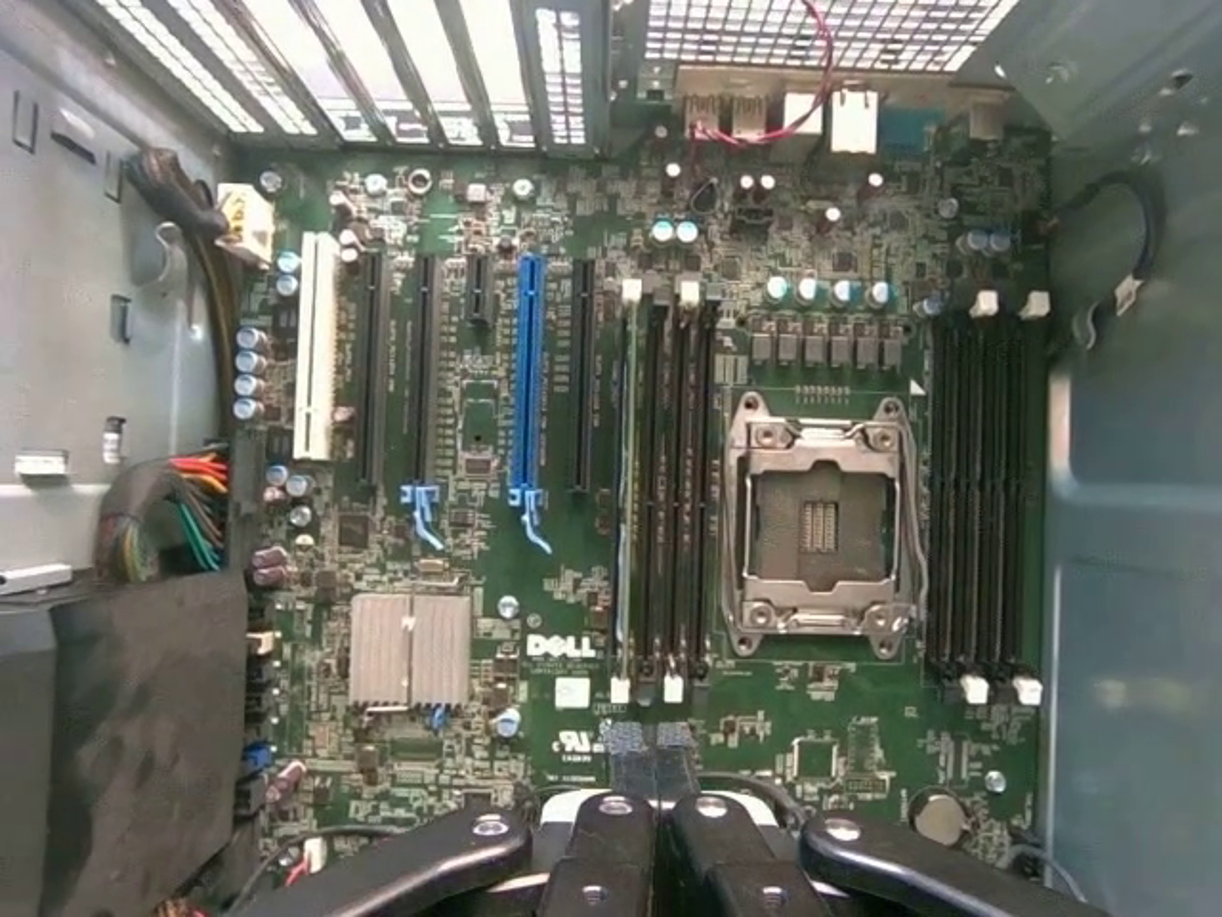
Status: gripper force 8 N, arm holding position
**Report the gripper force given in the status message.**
8 N

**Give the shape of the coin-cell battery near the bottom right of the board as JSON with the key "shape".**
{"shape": "round"}

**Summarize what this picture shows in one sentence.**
A gripper reaches over a green Dell motherboard inside an open computer case, with an empty-looking CPU socket, memory slots and expansion slots in view.

**Ignore everything else; how wide is the finned heatsink at (411, 652)? Reply in plain English.**
0.045 m, roughly.

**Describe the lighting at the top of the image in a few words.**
Bright, with overexposed vents and slots

